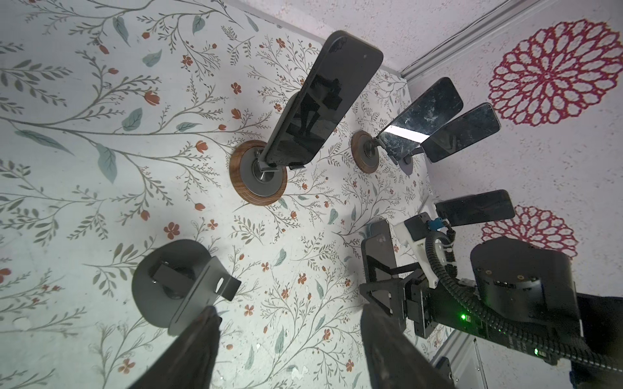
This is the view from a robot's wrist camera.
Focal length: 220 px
> Image-space vertical direction needed to move the phone stand at pixel <180, 278> onto the dark phone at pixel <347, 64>: up or down?
Up
> Along the horizontal axis of the image, is the dark phone left or right of the phone stand at pixel <180, 278>?
Right
> Does moving the gripper forward 70 millimeters result in the fingertips passing the dark phone? Return a boolean.
False
